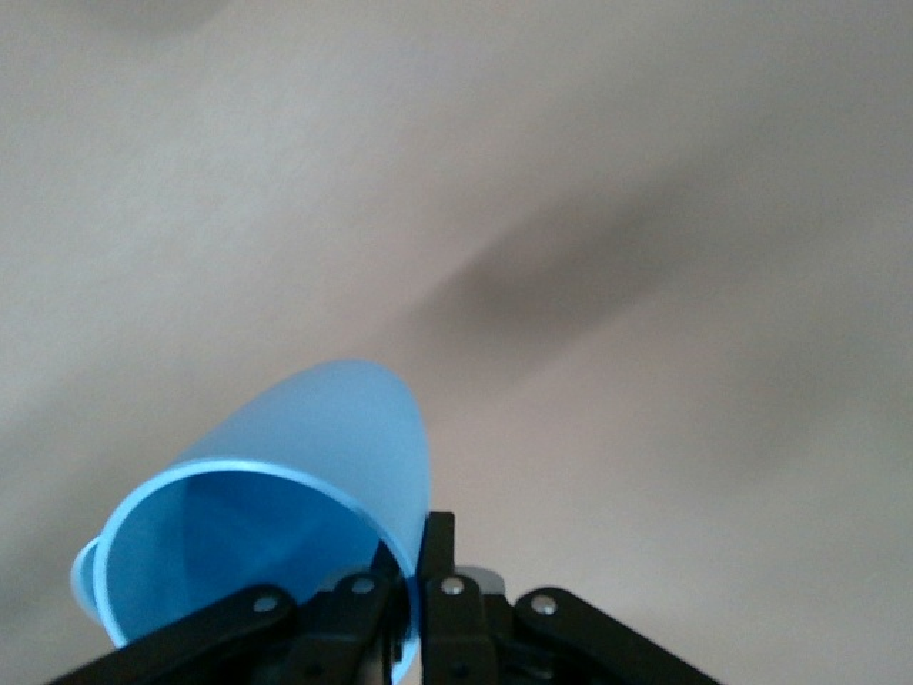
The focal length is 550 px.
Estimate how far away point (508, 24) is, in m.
0.31
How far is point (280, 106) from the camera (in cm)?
32.2
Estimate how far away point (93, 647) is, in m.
0.45
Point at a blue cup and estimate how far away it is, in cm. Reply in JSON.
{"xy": [287, 498], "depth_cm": 19.9}
